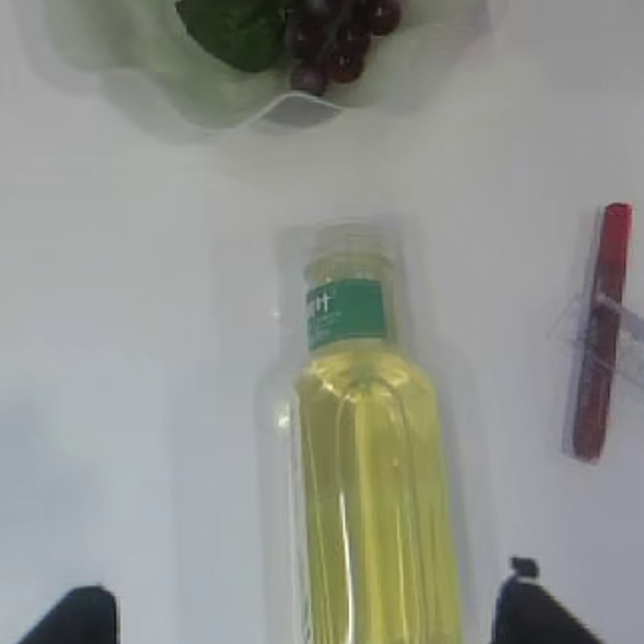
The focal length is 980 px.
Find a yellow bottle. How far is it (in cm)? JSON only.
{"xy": [386, 624], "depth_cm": 37.5}
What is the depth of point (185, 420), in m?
0.46
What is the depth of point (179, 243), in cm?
48.2
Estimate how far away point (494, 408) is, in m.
0.46
